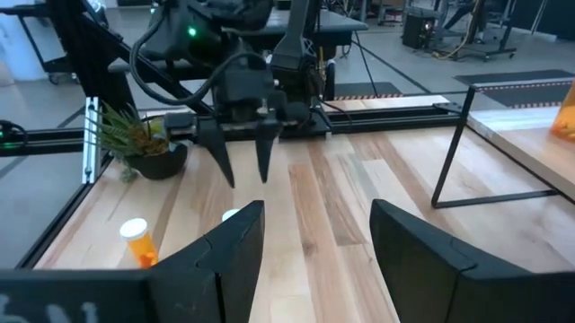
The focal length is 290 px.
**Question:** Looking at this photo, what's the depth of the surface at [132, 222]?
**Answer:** approximately 31.5 centimeters

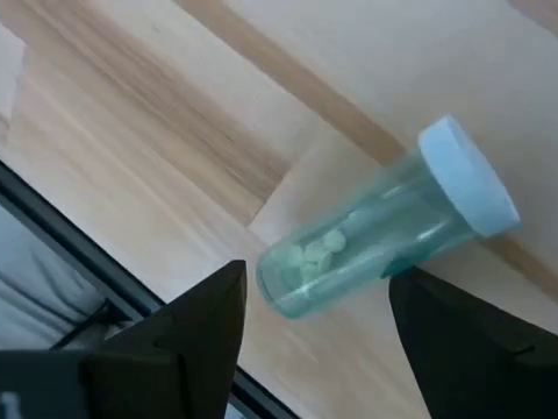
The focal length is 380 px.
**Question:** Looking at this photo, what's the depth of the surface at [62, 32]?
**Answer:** approximately 12.4 centimeters

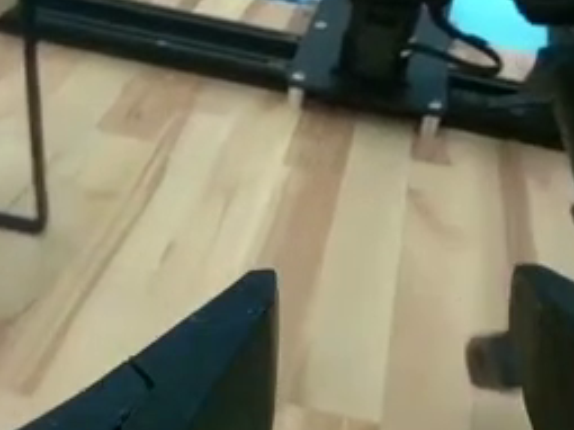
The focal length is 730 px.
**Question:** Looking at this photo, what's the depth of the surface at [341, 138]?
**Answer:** approximately 53.7 centimeters

